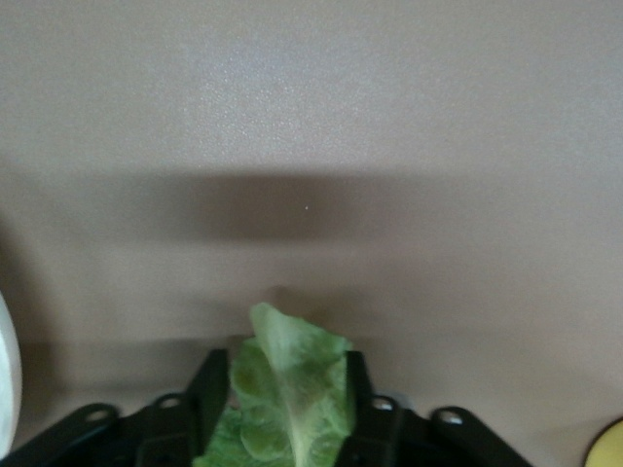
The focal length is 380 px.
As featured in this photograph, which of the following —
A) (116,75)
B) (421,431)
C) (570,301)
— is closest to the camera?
(421,431)

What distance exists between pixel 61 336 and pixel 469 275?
0.184 metres

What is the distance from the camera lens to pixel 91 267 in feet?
0.521

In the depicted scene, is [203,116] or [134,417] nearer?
[134,417]

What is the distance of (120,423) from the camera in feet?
0.365

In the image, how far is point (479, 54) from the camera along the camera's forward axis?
151 millimetres

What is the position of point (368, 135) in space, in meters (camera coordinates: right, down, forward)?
(0.022, -0.041, 0.155)

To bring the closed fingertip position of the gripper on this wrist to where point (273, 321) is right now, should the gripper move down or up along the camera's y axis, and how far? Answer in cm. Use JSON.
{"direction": "up", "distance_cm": 2.7}

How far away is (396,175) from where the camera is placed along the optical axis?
15.9cm

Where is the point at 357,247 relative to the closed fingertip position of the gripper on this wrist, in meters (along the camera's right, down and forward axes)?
(0.030, -0.054, 0.001)

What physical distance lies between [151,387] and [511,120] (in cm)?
19.8

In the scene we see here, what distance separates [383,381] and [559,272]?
0.316 feet

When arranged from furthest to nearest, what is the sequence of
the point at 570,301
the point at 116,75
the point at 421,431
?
the point at 570,301
the point at 116,75
the point at 421,431

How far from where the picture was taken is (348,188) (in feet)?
0.520

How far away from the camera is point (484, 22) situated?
148 mm

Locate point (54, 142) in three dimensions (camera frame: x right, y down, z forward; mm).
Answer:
(-103, -37, 148)

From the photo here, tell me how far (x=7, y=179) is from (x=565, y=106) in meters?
0.231

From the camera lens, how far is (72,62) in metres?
0.143

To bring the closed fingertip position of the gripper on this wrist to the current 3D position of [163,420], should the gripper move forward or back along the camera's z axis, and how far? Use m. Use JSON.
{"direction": "back", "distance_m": 0.056}

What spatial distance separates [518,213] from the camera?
6.52 inches

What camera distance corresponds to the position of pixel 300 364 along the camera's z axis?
0.149 meters

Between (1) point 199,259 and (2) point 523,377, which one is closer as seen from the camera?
(1) point 199,259

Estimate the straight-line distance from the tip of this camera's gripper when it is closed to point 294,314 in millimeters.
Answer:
25

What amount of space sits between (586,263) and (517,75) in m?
0.092

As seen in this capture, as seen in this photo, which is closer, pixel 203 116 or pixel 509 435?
pixel 203 116

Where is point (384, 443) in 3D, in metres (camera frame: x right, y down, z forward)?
(0.017, 0.051, 0.092)

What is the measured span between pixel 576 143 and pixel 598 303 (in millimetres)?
77
